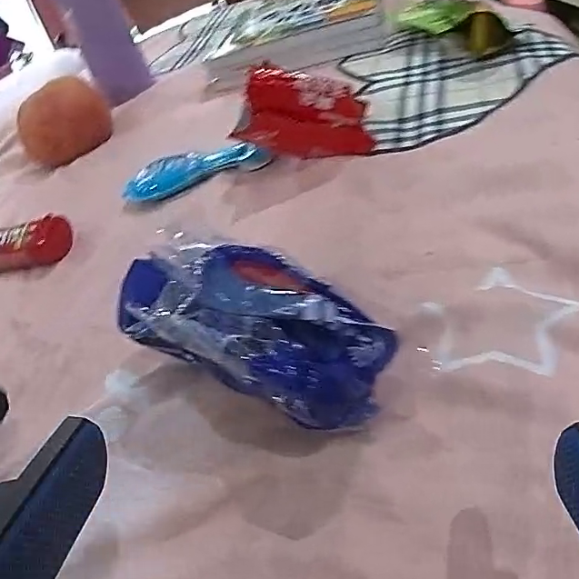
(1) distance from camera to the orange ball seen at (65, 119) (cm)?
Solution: 46
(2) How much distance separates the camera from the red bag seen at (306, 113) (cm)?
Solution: 30
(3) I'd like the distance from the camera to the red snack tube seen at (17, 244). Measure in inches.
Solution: 13
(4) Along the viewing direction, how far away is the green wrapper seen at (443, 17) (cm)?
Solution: 39
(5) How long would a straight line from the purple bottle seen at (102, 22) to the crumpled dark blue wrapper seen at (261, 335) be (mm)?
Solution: 494
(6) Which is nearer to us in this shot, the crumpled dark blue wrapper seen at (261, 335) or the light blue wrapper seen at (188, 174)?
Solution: crumpled dark blue wrapper
